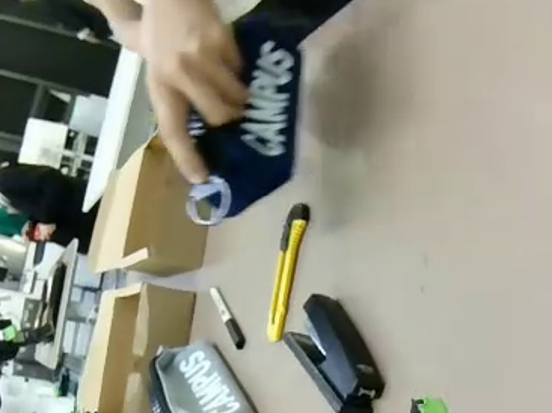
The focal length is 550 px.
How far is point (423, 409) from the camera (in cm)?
13.2
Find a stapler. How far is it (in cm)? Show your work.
Location: (334, 354)
Endpoints: (311, 377), (363, 340)
Apparent size = sqrt((363 - 311)**2 + (377 - 340)**2) = 64 px
Actual size ~ 5.2 cm
Distance from the camera = focal length * actual size / apparent size = 550 * 5.2 / 64 = 44.7 cm
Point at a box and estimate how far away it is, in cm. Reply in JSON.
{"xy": [142, 317], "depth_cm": 80.3}
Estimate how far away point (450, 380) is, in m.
0.340
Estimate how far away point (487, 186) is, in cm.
33.9
